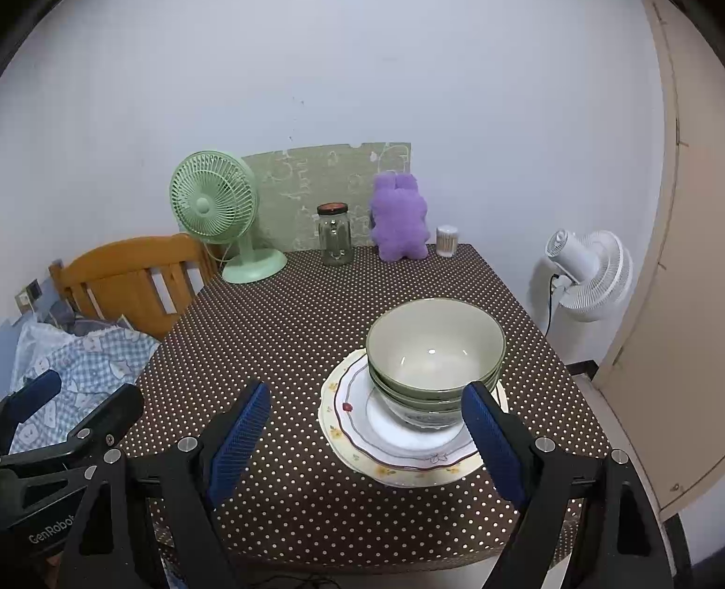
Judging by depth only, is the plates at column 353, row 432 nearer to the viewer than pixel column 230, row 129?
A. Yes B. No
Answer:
A. Yes
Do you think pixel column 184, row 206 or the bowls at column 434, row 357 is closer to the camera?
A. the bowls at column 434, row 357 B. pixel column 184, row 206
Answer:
A. the bowls at column 434, row 357
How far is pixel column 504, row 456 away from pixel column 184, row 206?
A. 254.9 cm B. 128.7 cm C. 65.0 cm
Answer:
C. 65.0 cm
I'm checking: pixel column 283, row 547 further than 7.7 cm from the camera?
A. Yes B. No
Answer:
A. Yes
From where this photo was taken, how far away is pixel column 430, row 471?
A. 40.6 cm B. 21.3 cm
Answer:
B. 21.3 cm
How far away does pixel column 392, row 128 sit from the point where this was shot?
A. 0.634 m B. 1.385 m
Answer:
A. 0.634 m
